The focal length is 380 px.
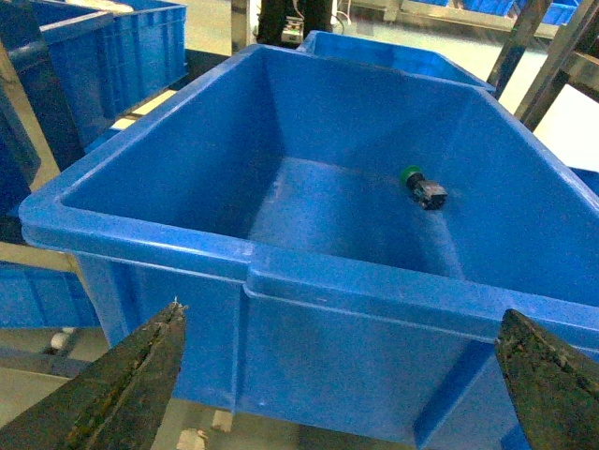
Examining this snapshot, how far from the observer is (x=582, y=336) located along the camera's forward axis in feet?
0.55

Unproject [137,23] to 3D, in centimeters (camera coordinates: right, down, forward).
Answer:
(-31.1, -38.6, 69.5)

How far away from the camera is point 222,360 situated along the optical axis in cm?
23.4

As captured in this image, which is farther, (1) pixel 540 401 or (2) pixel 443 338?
(2) pixel 443 338

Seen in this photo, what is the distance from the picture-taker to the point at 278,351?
8.61 inches

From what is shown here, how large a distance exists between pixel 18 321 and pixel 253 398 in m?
0.73

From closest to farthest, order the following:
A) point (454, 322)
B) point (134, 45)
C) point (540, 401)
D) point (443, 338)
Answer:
1. point (540, 401)
2. point (454, 322)
3. point (443, 338)
4. point (134, 45)

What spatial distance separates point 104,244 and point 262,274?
0.244ft

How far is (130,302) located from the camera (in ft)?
0.69

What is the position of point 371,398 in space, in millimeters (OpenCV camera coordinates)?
(42, 107, 240)

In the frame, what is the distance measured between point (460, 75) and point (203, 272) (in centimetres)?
74.6

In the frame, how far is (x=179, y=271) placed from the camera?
174 mm

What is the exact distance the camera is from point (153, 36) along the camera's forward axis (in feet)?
2.52

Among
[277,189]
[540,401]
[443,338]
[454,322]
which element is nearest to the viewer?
[540,401]

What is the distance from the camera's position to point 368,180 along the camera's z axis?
0.62 meters

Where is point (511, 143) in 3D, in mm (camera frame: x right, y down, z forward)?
(227, -96, 410)

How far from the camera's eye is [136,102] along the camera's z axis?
2.394ft

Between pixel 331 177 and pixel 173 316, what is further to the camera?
pixel 331 177

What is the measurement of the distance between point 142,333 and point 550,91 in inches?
42.27

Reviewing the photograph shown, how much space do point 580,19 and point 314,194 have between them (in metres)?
0.73

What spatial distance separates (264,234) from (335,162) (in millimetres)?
234

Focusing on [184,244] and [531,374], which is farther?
[184,244]

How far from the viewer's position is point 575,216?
0.942ft
